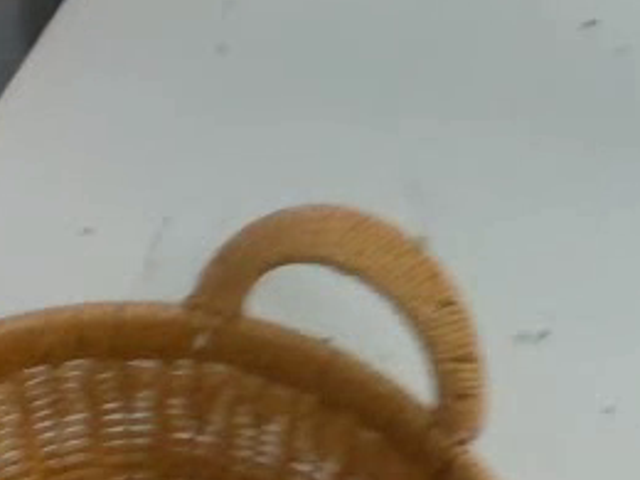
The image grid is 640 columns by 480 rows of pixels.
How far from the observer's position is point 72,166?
25.79 inches

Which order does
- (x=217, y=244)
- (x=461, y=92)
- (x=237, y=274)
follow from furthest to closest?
(x=461, y=92)
(x=217, y=244)
(x=237, y=274)

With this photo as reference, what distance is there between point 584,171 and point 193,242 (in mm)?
176

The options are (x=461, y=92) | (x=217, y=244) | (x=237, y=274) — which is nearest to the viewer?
(x=237, y=274)

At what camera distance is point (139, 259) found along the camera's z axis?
2.036 ft

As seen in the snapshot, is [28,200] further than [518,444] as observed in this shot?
Yes

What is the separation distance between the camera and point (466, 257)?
62.5 centimetres

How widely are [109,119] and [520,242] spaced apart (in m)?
0.193

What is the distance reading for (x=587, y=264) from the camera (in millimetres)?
623

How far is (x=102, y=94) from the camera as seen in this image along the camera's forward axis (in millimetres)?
685

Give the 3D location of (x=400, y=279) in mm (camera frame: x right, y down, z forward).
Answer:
(24, 12, 455)

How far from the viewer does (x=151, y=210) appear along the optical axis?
63.9 cm

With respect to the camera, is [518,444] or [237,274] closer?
[237,274]

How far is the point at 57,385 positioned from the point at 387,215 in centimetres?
18.8

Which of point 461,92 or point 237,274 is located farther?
point 461,92

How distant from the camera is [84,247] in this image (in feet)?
2.050

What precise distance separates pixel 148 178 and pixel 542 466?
216mm

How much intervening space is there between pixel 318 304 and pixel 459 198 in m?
0.086

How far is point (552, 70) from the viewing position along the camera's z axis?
0.702 m

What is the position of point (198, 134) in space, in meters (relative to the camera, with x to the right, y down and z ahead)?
(-0.054, -0.047, 0.670)

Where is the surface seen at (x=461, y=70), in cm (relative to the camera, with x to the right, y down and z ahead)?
(6.6, -7.9, 70.1)

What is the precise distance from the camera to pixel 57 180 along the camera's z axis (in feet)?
2.128

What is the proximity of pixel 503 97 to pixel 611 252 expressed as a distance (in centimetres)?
10.2
